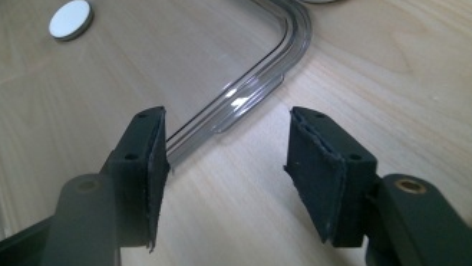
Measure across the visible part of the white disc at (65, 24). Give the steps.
Physical size: about 3.5 cm
Edges: (54, 37), (87, 3)
Apparent size = sqrt((87 - 54)^2 + (37 - 3)^2) = 47 px
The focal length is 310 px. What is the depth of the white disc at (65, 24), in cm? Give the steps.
Depth = focal length * physical size / apparent size = 310 * 3.5 / 47 = 23.1 cm
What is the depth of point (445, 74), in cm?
12.8
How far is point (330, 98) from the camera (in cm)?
14.0
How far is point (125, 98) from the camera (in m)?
0.181
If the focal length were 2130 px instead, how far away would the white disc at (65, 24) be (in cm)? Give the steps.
Depth = focal length * physical size / apparent size = 2130 * 3.5 / 47 = 158.6 cm
